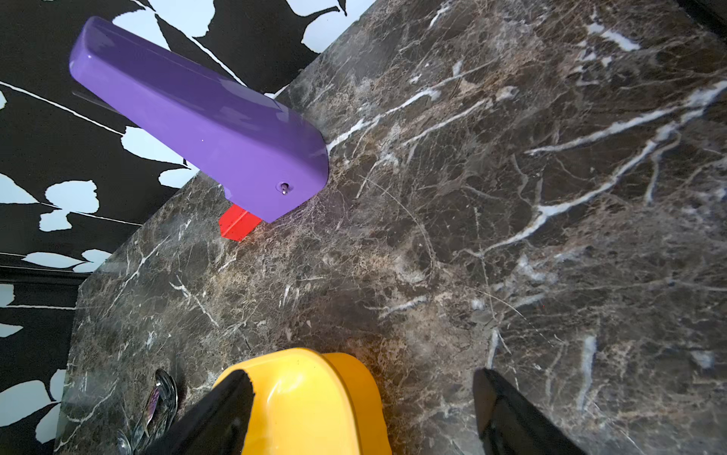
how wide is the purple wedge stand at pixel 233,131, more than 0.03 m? Yes.
